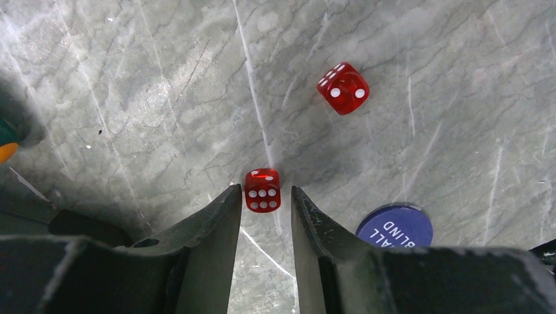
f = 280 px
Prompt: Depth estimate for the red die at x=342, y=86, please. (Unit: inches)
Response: Around 5 inches.

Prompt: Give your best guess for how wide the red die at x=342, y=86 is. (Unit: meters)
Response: Something like 0.02 meters.

